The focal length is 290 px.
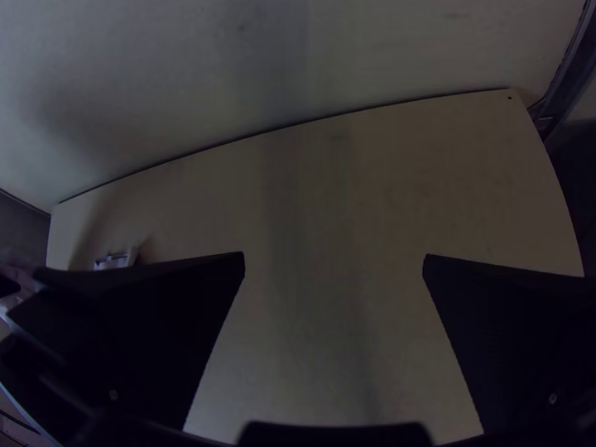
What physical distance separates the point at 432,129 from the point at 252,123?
0.28 meters

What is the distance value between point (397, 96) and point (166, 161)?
0.45m

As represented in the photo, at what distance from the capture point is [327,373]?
0.32 metres

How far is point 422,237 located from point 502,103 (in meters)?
0.26

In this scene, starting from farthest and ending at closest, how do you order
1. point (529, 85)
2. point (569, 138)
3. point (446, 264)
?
point (569, 138) → point (529, 85) → point (446, 264)

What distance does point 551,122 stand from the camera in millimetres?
410

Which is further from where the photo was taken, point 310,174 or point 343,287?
point 310,174

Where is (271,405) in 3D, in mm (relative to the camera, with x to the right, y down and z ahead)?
(-44, 247, 328)

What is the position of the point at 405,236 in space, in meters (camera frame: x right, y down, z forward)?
(0.131, 0.018, 0.334)

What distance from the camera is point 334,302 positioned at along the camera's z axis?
0.34 m

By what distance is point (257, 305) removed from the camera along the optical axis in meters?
0.37

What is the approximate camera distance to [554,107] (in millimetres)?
360

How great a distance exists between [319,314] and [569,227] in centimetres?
36.1

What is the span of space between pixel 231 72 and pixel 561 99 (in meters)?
0.61

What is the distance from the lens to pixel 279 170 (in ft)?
1.36

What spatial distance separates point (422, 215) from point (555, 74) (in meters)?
0.38

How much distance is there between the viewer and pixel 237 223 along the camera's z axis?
41.1 cm

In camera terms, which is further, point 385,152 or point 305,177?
point 305,177

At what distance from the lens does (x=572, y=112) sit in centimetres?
35.8

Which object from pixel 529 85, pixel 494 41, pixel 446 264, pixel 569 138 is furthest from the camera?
pixel 569 138

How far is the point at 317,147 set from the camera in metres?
0.41

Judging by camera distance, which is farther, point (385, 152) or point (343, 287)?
point (385, 152)

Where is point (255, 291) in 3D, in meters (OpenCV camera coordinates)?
(-0.059, 0.093, 0.376)
